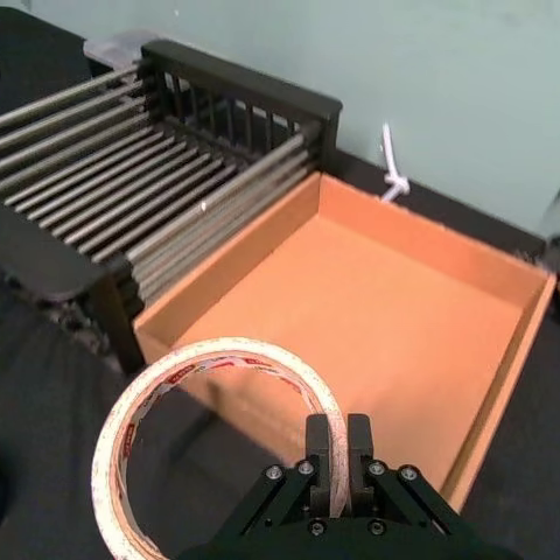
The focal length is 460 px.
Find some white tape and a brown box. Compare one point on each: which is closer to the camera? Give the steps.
White tape: pixel (200, 358), depth ≈ 19.1 cm
Brown box: pixel (415, 320), depth ≈ 32.9 cm
Compare the depths: 19.1 < 32.9
Closer: white tape
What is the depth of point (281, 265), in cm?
35.8
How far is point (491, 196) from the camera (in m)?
0.418
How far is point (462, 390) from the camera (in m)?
0.292
